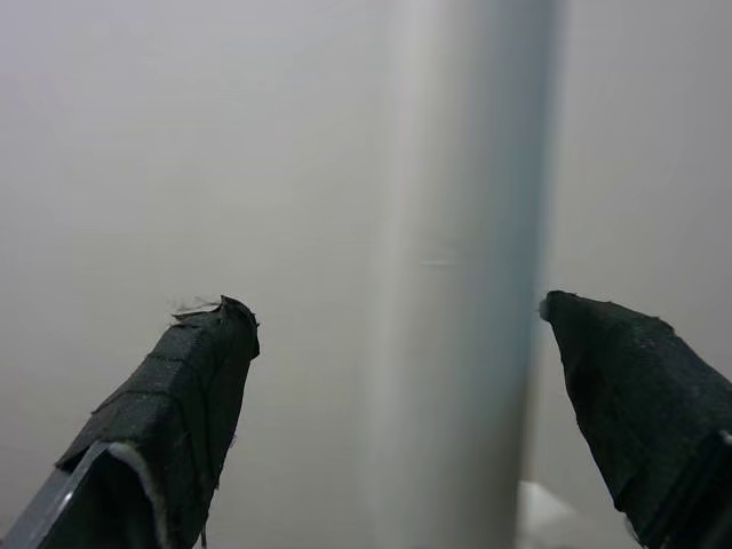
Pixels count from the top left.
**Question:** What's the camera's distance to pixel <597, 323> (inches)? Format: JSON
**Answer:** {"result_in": 3.3}

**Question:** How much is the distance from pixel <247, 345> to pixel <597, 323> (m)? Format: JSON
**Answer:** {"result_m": 0.068}

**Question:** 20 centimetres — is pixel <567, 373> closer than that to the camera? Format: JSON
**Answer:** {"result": true}

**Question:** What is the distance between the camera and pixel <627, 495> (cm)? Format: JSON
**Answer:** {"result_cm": 7.4}

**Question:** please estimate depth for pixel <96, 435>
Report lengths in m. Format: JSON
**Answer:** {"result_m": 0.061}

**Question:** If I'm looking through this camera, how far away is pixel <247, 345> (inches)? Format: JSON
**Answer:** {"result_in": 3.8}

